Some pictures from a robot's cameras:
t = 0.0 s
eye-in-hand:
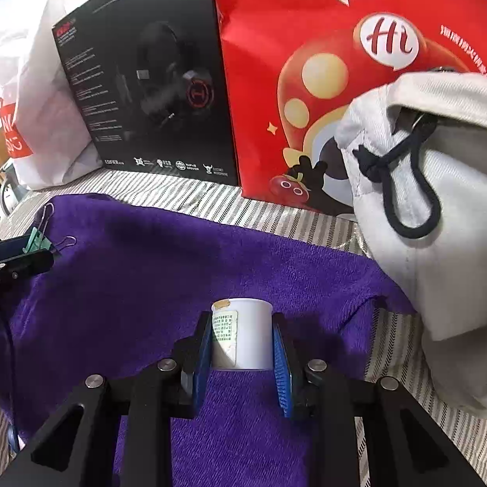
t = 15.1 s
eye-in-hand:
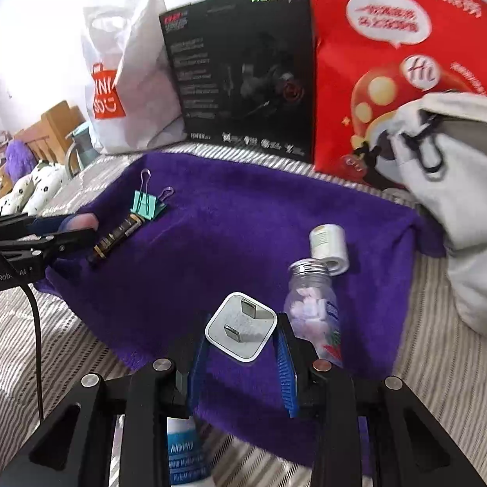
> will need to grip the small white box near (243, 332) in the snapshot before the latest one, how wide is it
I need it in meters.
roughly 0.026 meters
